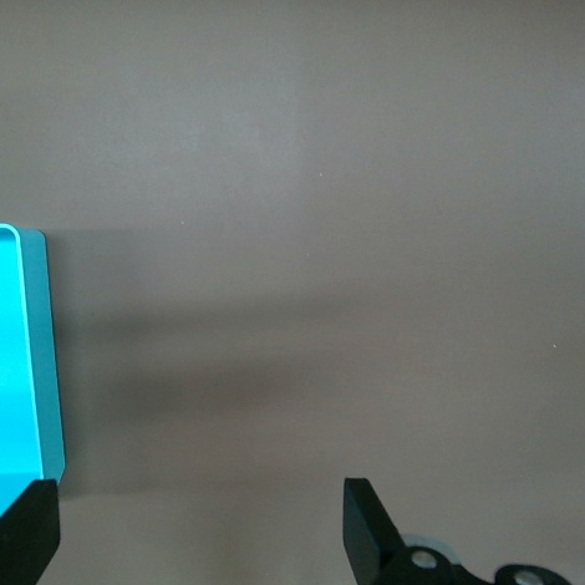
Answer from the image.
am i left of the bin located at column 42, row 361 no
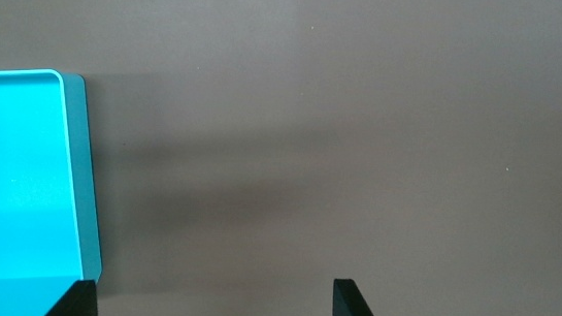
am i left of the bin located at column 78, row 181 no
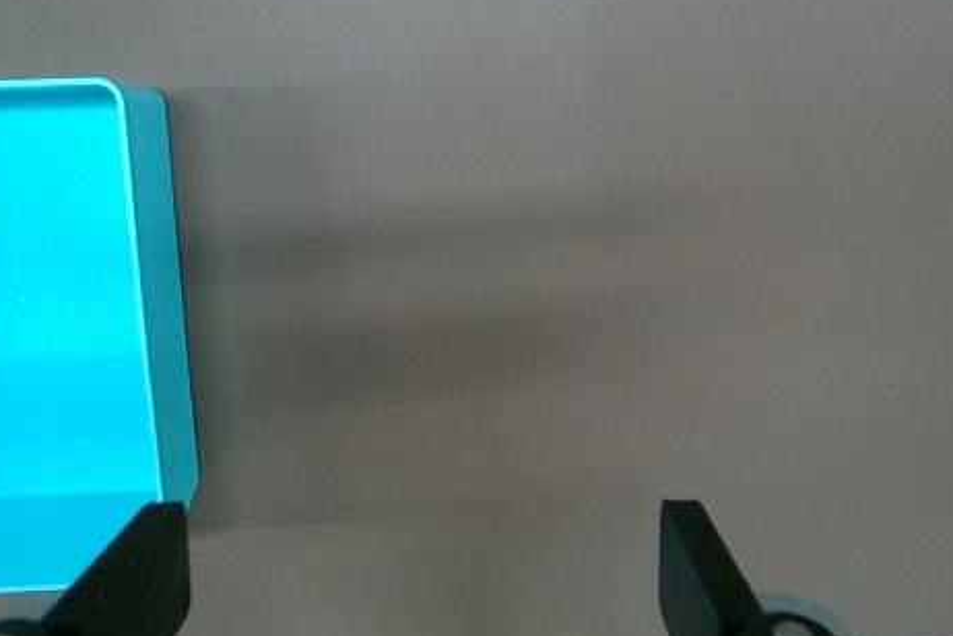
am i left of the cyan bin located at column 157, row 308 no
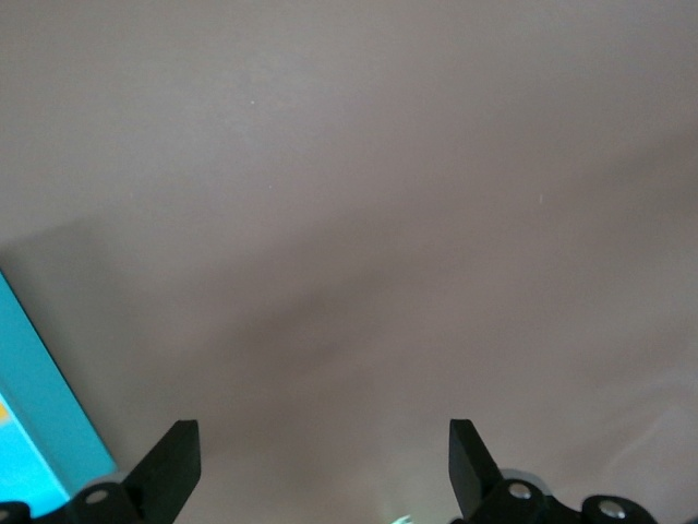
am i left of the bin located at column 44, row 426 no
